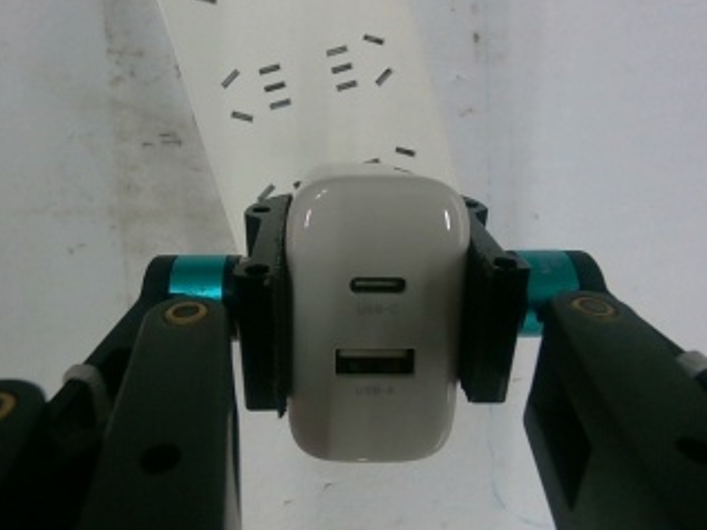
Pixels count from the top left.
For a two-finger grasp, how wide is the white charger (m)? Return JSON.
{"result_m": 0.032}

How long is the white charger physically (m)? Return JSON.
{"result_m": 0.060}

Depth to the white power strip, please. Report lengths in m. Return JSON.
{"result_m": 0.174}

Compute the depth of the white charger in camera coordinates. Report lengths in m. Return JSON.
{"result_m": 0.091}

